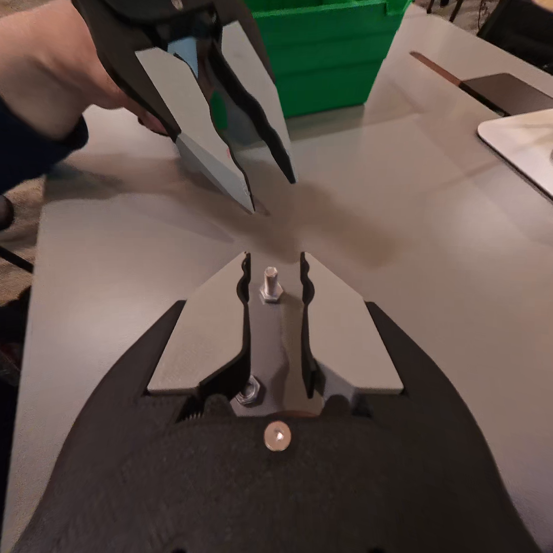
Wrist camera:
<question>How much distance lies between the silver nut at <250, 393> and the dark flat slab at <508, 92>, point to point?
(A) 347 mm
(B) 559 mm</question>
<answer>(B)</answer>
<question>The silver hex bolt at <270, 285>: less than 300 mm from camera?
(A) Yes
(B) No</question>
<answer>(A)</answer>
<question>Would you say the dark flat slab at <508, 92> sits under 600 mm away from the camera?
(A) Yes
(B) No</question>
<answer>(A)</answer>
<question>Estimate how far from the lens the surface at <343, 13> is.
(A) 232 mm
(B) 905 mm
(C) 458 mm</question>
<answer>(A)</answer>
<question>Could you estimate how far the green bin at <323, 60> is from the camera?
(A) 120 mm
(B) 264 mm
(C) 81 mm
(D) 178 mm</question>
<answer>(B)</answer>
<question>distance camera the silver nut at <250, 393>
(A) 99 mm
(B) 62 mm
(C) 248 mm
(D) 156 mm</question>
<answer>(D)</answer>
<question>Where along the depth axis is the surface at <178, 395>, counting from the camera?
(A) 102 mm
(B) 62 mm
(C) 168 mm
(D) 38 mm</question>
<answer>(B)</answer>
